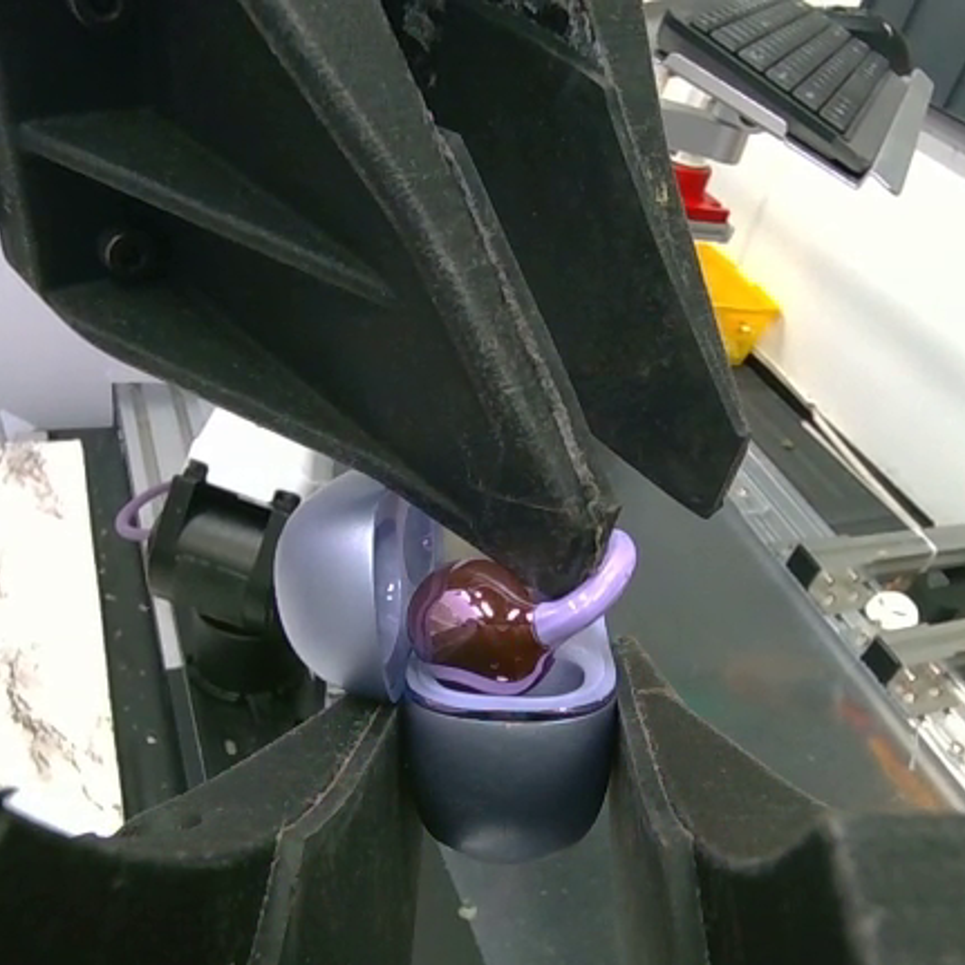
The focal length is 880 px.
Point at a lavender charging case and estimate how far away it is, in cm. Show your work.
Location: (509, 771)
Opposite edges: (276, 581), (608, 784)
Size in the image = sqrt((608 - 276)^2 + (784 - 581)^2) = 389 px
Physical size: about 4.9 cm
Distance from the camera = focal length * physical size / size in the image = 880 * 4.9 / 389 = 11.1 cm
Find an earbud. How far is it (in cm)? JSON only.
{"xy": [484, 636], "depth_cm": 10.7}
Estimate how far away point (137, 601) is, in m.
0.56
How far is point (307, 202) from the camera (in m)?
0.09
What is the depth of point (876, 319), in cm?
255.2
